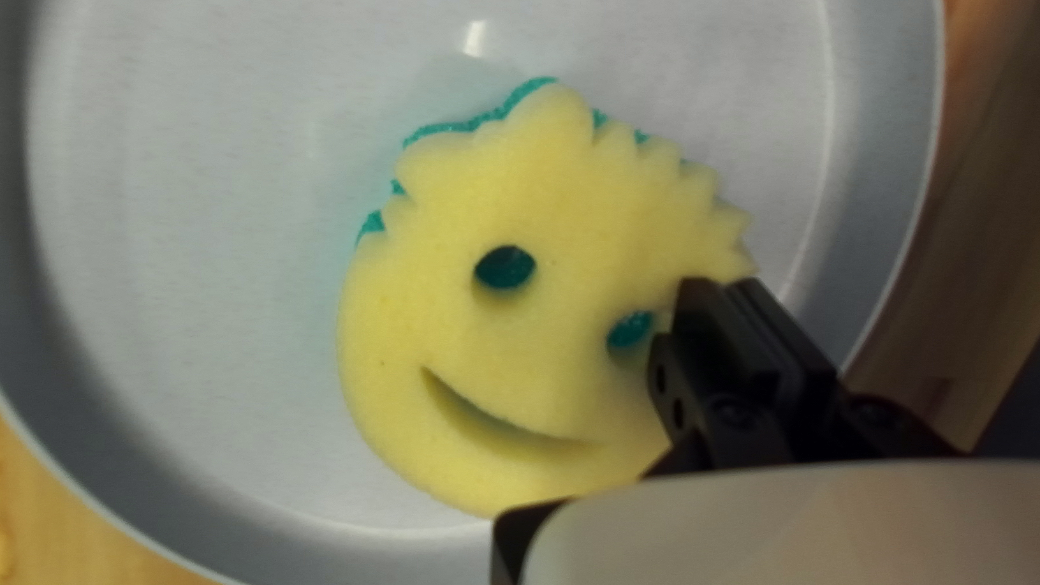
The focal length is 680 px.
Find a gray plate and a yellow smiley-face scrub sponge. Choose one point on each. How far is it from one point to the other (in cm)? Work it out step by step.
Gray plate: at (150, 140), depth ≈ 15.7 cm
Yellow smiley-face scrub sponge: at (546, 226), depth ≈ 14.6 cm
Offset across the image ≈ 9.3 cm
Depth offset = 15.7 − 14.6 = 1.1 cm
Distance = √(offset across the image² + depth offset²) = √(9.3² + 1.1²) = 9.4 cm
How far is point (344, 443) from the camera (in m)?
0.208
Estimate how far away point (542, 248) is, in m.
0.148
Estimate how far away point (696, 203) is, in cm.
14.6
